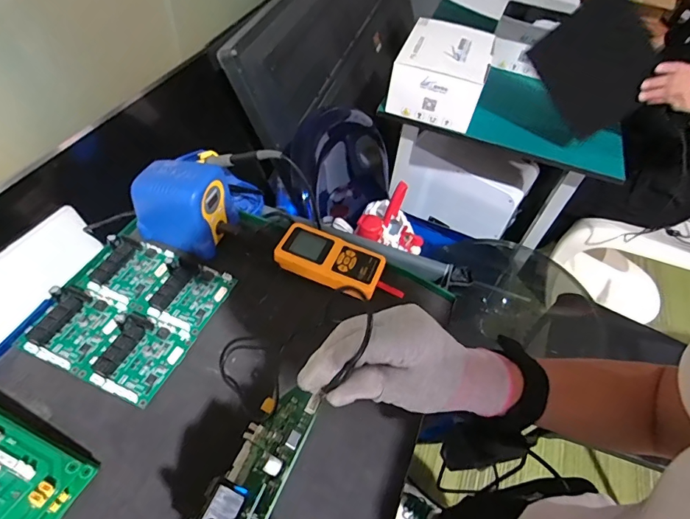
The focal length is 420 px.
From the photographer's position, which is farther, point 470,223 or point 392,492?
point 470,223

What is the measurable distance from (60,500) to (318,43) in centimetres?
124.5

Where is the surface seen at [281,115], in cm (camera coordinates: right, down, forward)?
(-15.9, -36.3, 106.1)

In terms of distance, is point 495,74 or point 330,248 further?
point 495,74

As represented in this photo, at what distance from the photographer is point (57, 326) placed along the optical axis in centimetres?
49.0

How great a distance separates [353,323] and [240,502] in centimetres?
12.8

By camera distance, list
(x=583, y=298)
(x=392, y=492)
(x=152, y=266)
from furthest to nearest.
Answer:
(x=583, y=298) → (x=152, y=266) → (x=392, y=492)

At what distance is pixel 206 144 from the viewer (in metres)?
1.448

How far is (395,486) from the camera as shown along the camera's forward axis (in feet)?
1.387

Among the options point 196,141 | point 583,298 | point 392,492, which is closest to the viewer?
point 392,492

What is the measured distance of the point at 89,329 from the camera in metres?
0.498

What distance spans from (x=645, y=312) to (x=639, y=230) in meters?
0.444

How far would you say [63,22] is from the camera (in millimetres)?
1339

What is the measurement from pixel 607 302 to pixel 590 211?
430 millimetres

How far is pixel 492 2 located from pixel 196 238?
44.12 inches

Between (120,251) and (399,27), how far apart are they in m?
1.431

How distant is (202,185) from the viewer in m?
0.533

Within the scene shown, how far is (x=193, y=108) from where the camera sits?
1.381 metres

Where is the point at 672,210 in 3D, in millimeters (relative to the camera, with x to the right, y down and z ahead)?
(900, -135, 1157)

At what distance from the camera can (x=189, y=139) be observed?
1430 millimetres

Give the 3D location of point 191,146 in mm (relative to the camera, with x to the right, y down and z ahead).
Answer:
(-523, -386, 1440)

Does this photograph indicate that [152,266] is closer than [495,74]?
Yes

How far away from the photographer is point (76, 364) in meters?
0.470
